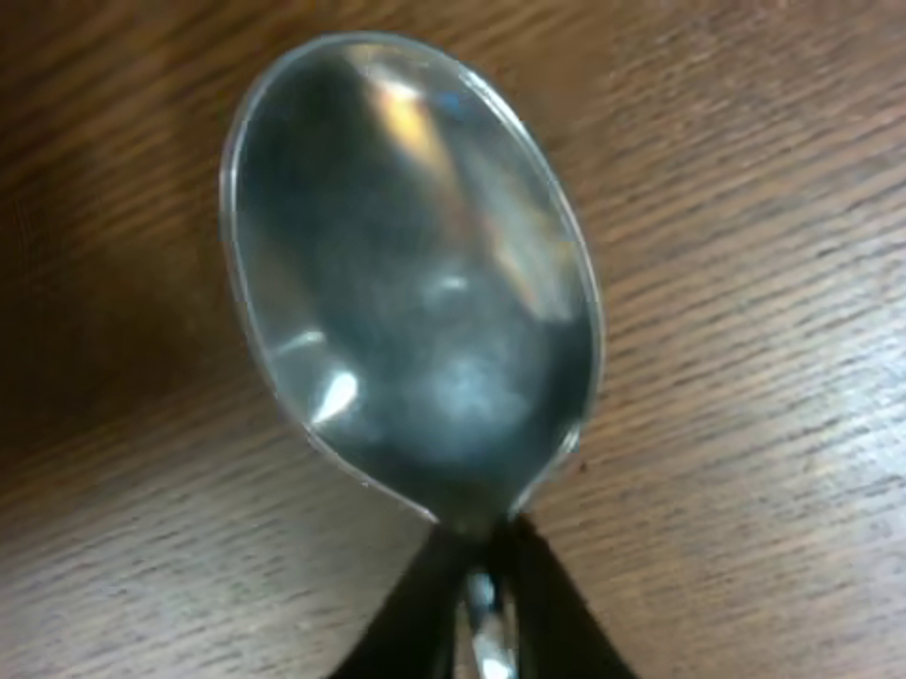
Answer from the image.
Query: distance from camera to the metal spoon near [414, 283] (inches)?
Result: I'd say 3.3in.
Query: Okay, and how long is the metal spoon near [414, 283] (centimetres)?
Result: My estimate is 7.0cm.
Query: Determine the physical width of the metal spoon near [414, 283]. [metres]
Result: Close to 0.049m.
